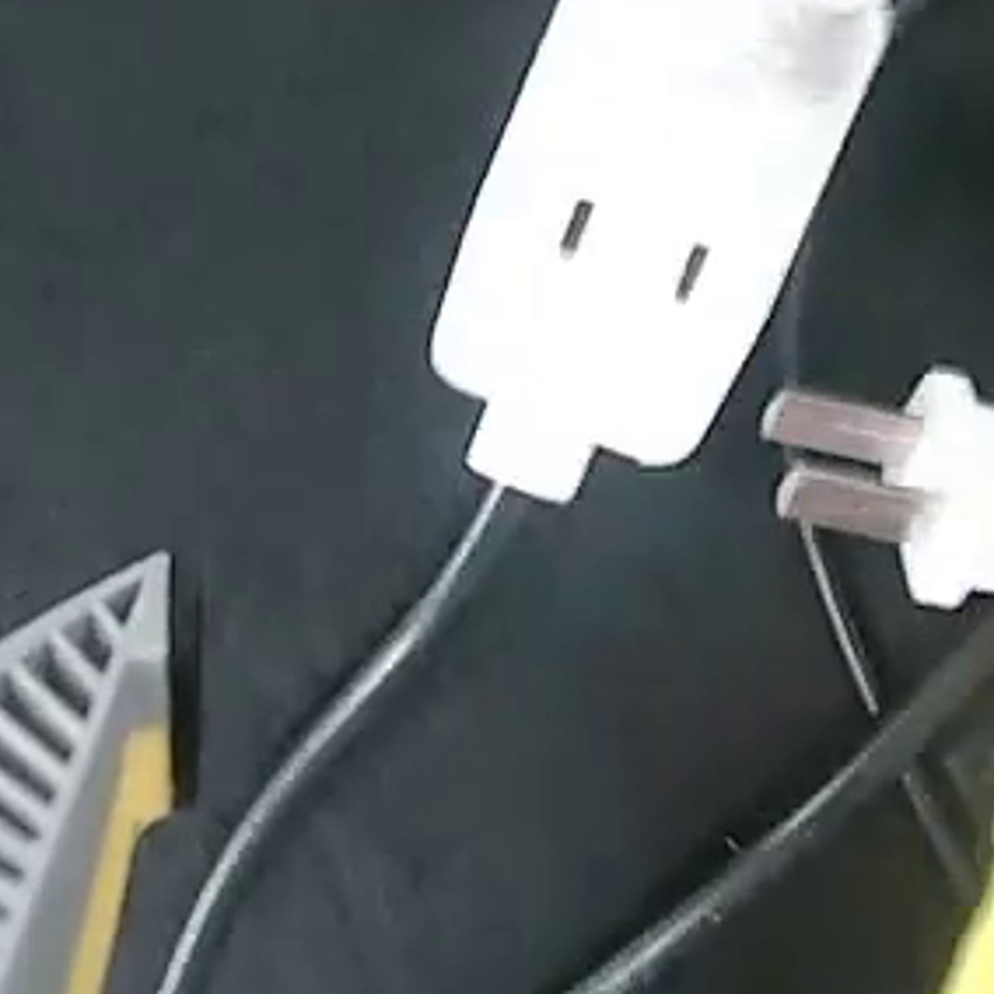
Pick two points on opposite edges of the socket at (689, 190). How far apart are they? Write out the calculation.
Physical size ≈ 3.0 cm
Edges: (511, 113), (800, 238)
Apparent size = √((800 - 511)² + (238 - 113)²) = 315 px
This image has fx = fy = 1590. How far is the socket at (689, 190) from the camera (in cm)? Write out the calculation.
Distance = focal length · physical size / apparent size = 1590 · 3.0 / 315 = 15.1 cm
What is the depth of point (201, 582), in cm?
18.1
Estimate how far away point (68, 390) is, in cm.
18.0
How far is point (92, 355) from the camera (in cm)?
18.0
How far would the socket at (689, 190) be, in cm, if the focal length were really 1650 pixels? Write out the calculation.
Distance = focal length · physical size / apparent size = 1650 · 3.0 / 315 = 15.7 cm
